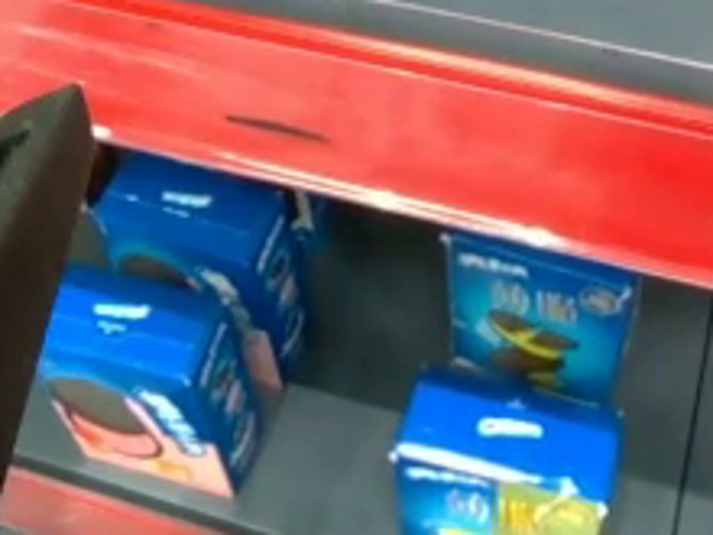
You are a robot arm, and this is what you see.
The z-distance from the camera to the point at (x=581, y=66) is 23 cm.
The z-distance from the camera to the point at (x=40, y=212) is 11 cm.
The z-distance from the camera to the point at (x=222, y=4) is 25 cm.
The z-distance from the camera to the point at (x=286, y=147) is 26 cm.
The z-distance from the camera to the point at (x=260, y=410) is 61 cm.
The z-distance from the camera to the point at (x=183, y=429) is 54 cm.
